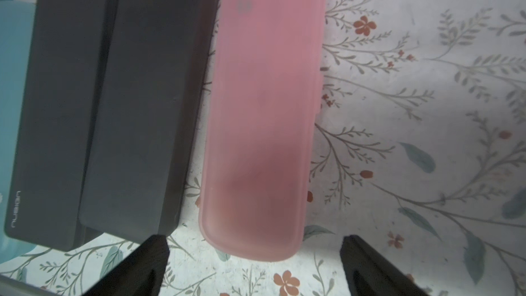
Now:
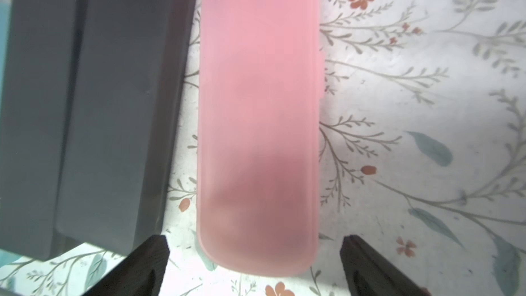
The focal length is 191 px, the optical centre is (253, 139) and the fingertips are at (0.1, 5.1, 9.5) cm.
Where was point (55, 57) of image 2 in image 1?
[81, 60]
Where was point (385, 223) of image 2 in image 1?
[378, 219]
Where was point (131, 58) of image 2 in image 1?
[158, 65]
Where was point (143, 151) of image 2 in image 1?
[168, 152]
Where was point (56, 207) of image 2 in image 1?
[80, 200]
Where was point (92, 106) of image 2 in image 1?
[119, 107]
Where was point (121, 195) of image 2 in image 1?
[145, 190]
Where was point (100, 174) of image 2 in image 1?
[125, 171]
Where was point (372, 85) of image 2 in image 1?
[371, 101]
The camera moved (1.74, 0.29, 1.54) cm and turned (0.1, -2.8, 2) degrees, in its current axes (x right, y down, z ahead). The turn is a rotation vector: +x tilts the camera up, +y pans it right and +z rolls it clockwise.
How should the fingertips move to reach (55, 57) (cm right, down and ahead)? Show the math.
In image 1: (81, 60)
Lens distortion: small
With the camera's turn undone = (81, 60) rotated by (-0.1, 2.8, -2) degrees = (95, 69)
Parallax in x = 95 - 55 = 40 px
Pixels from centre = 95 - 253 = -158 px
Depth = (focal length * move right - pixels from centre * move ahead) / parallax = (191 * 1.74 - (-158) * 1.54) / 40 = (332.34 - (-243.32)) / 40 = 575.66 / 40 = 14.4 cm
Right of the camera: about -15.1 cm
Down from the camera: about -5.8 cm
From the fingertips = (right, down, depth) - fingertips = (-15.1, -5.8, 14.4) - (0.1, 5.1, 9.5) = (-15.2, -10.9, 4.9) cm
Between the fingers? no
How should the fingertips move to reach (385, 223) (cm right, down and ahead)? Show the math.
In image 1: (378, 219)
Lens distortion: small, but non-square pixels can throw off triangulation
Depth: about 11.3 cm
Right of the camera: about 7.8 cm
Down from the camera: about 4.6 cm
From the fingertips = (right, down, depth) - fingertips = (7.8, 4.6, 11.3) - (0.1, 5.1, 9.5) = (7.7, -0.5, 1.8) cm
Between the fingers? no
